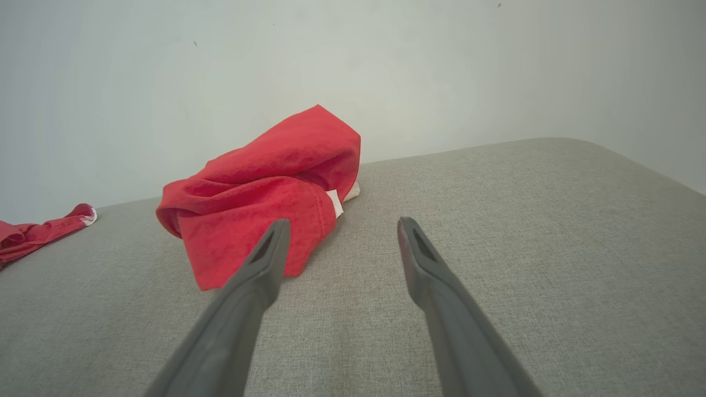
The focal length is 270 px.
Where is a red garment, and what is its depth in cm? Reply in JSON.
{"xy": [266, 182], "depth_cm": 23.7}
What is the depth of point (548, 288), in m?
0.19
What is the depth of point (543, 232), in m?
0.23
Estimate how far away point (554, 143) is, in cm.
41.7
